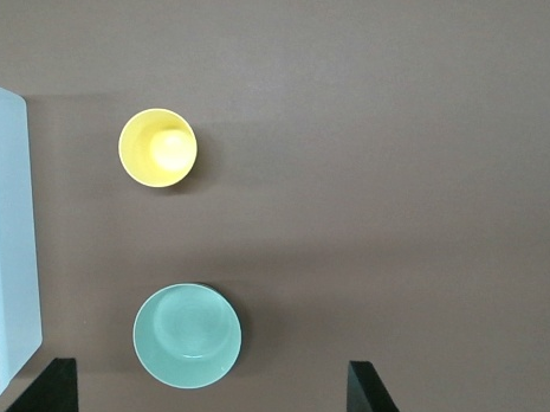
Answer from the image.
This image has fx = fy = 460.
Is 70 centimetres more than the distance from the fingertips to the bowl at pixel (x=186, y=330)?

Yes

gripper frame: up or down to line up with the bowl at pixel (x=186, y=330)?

Down

